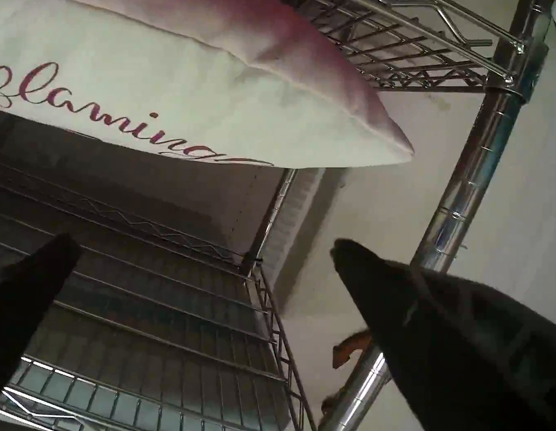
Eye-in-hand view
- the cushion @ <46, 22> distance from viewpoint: 18.6 centimetres.
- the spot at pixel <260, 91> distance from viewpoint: 24.2 centimetres.
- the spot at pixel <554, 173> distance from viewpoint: 92.7 centimetres.
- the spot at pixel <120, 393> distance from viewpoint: 34.6 centimetres.
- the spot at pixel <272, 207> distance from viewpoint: 72.1 centimetres.
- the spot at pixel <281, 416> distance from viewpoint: 43.1 centimetres.
